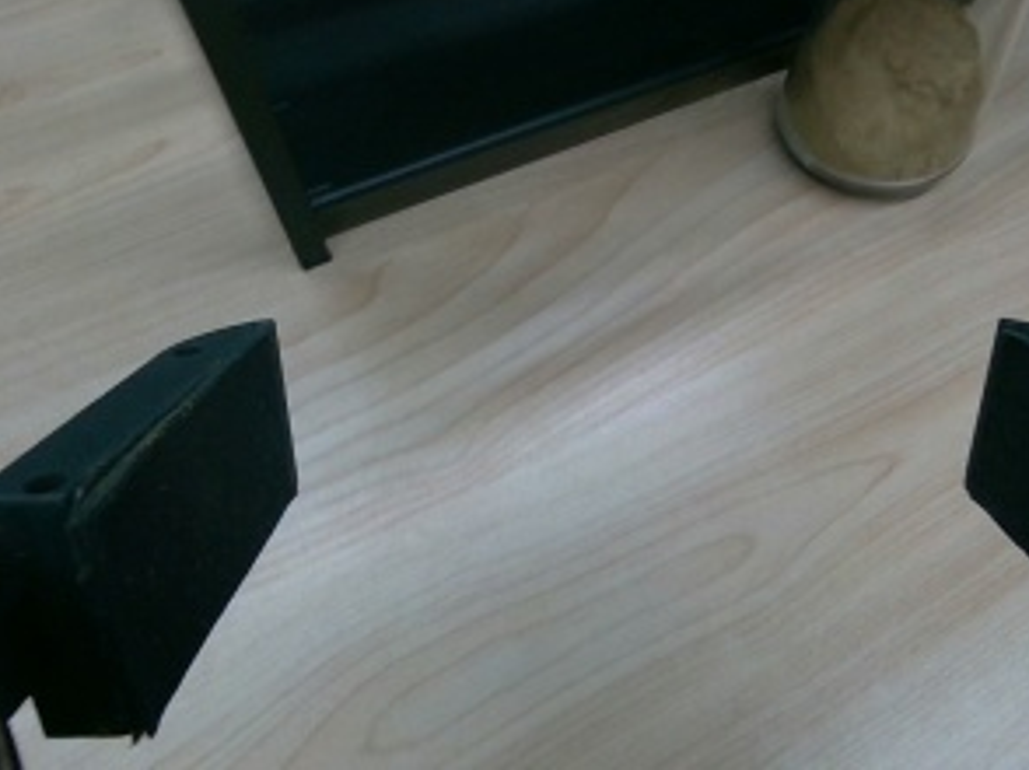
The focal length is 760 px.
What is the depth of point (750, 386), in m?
0.204
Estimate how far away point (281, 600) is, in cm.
17.1
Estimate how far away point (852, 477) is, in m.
0.190
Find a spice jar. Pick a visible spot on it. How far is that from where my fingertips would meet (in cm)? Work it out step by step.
Where the fingertips would meet: pixel (635, 401), depth ~ 11.4 cm
Spice jar: pixel (901, 54), depth ~ 20.7 cm
Ahead = object depth - fingertip depth = 20.7 - 11.4 = 9.3 cm
Right of the fingertips ~ 8.1 cm
Down from the fingertips ~ -8.9 cm
Straight-line distance = sqrt(ahead**2 + right**2 + down**2) = sqrt(9.3**2 + 8.1**2 + (-8.9)**2) = 15.2 cm
